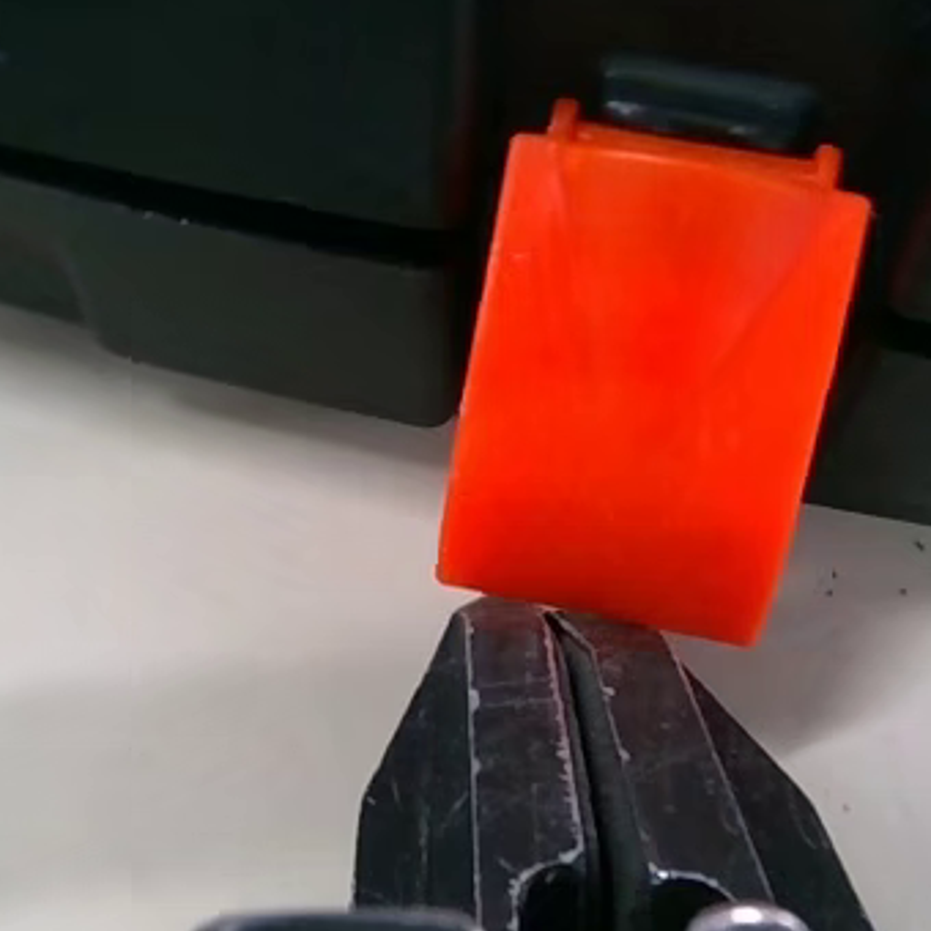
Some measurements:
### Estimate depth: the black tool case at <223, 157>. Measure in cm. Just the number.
9

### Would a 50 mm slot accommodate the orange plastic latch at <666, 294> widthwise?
yes

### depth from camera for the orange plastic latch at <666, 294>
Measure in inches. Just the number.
3

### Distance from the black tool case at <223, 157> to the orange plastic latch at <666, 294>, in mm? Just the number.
37

